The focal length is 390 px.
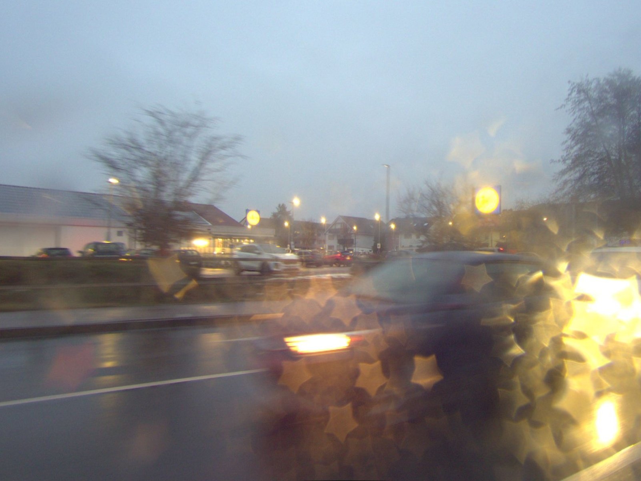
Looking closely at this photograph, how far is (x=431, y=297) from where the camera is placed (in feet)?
11.4

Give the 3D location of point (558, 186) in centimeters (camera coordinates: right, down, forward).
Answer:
(2122, -457, 3377)

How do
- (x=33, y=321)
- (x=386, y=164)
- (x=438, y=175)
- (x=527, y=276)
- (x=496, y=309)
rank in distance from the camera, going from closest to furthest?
(x=496, y=309)
(x=527, y=276)
(x=33, y=321)
(x=386, y=164)
(x=438, y=175)

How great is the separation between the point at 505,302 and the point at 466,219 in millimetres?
19914

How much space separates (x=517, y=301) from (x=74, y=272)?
617 inches

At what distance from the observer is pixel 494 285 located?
404 cm

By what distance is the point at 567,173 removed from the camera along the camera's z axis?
32.9 metres

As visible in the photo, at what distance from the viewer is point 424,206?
987 inches

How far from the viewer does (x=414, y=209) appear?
25.5m

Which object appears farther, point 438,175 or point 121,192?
point 438,175

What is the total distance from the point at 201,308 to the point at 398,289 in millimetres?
6551

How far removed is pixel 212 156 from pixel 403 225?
1228 cm

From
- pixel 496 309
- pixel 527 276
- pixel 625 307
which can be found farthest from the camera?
pixel 625 307

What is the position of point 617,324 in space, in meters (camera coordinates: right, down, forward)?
(4.10, 1.11, 5.15)

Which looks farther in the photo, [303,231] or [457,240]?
[303,231]

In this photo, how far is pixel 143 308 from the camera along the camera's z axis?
9981mm

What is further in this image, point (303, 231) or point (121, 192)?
point (303, 231)

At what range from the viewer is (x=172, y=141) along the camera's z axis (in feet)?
54.2

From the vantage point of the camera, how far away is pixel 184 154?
53.3 feet

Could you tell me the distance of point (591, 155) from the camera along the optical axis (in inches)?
1241

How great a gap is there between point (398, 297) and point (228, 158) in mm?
15703

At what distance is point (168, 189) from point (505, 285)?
14.6 metres

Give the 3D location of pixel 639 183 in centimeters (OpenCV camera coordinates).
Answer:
(2464, -420, 2875)
